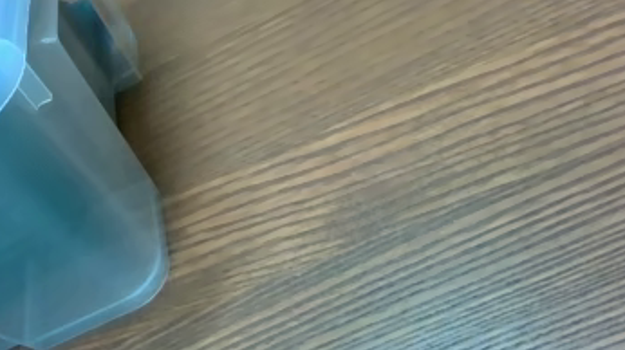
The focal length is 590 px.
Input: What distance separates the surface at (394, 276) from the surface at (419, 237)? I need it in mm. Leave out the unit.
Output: 20
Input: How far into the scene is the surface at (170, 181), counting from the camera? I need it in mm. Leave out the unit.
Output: 314
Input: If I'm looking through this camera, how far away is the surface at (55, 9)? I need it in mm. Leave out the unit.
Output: 247
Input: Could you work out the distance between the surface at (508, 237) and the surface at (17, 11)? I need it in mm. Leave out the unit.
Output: 202
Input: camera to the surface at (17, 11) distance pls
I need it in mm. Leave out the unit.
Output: 202
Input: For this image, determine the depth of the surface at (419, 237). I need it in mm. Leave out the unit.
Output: 246
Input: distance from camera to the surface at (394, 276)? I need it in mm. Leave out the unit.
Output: 238
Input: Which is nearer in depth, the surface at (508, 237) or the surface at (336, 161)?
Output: surface at (508, 237)
